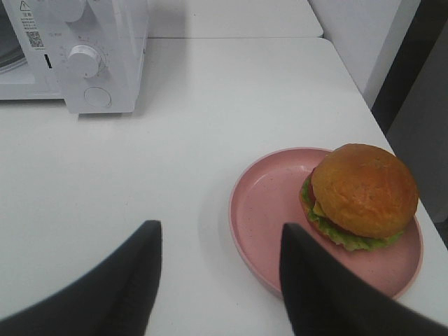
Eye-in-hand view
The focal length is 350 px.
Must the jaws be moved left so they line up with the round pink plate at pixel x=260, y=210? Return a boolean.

false

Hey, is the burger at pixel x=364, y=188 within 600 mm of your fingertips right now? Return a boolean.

true

